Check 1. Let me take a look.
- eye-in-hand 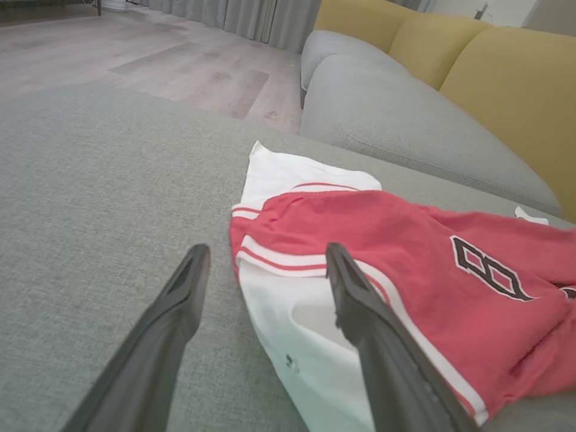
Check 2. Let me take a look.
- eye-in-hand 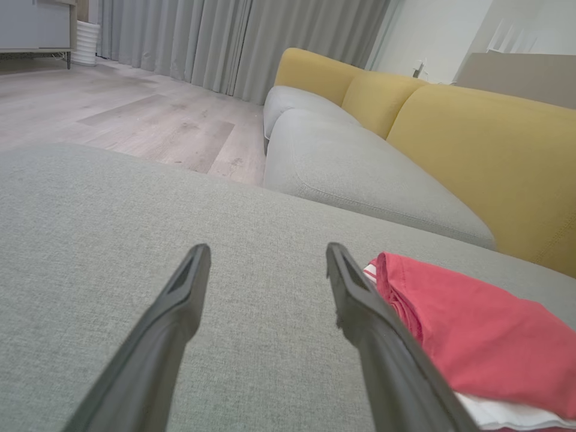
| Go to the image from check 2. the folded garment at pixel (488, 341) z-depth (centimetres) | 23.9 |
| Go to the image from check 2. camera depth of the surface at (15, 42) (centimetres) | 169.2 |
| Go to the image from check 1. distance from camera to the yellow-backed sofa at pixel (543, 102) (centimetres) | 86.9 |
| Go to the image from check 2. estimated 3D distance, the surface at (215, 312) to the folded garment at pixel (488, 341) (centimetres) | 22.0 |
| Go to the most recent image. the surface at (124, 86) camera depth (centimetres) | 231.5 |
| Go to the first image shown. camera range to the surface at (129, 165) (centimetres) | 23.5 |
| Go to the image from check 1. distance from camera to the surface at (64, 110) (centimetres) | 29.1 |
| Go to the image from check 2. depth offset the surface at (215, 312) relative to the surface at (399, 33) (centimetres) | -250.2 |
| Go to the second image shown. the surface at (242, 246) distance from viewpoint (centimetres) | 28.7 |
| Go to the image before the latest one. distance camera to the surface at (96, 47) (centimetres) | 161.0 |
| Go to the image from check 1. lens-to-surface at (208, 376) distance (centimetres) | 13.3 |
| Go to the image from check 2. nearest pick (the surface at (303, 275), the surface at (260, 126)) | surface at (303, 275) |
